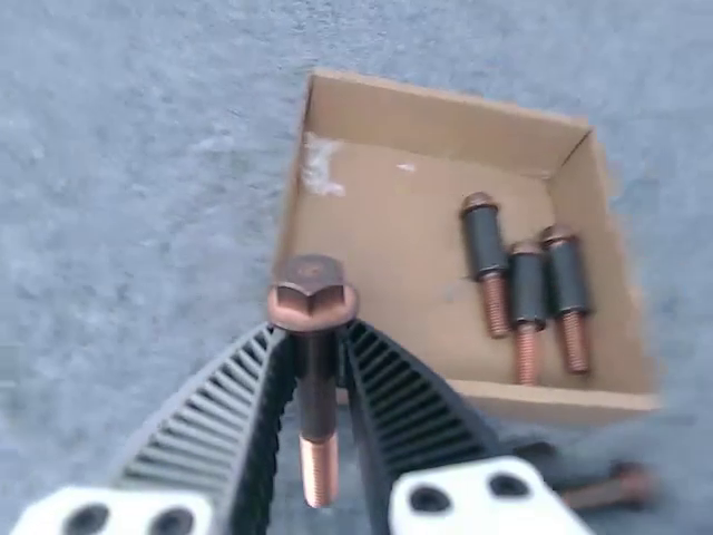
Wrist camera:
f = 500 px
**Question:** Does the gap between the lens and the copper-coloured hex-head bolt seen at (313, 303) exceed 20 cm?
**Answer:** No.

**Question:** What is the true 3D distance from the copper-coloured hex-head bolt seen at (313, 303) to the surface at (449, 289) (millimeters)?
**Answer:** Roughly 154 mm.

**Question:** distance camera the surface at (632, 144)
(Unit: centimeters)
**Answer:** Roughly 33.2 cm.

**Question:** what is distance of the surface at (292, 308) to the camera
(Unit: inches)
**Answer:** Roughly 4.2 in.

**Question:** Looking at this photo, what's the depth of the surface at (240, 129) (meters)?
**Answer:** Roughly 0.284 m.

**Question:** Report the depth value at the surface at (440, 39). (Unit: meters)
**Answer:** Roughly 0.364 m.

